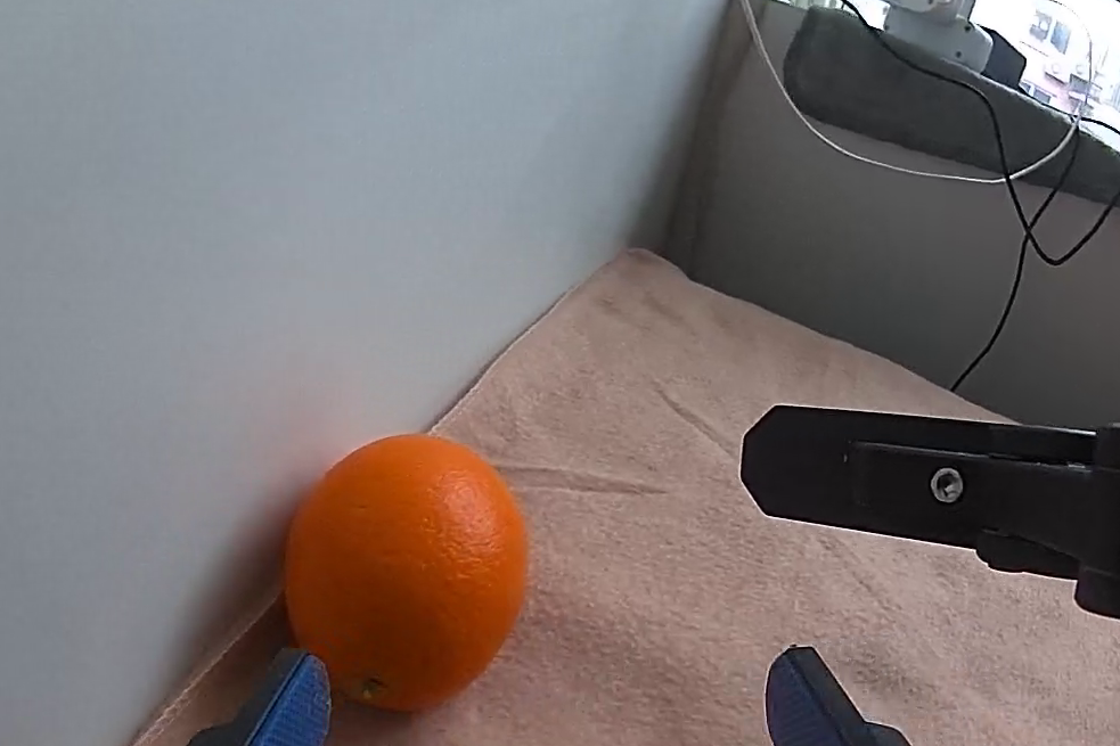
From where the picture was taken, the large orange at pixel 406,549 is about 15.8 cm away.
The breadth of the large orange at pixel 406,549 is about 6.1 cm.
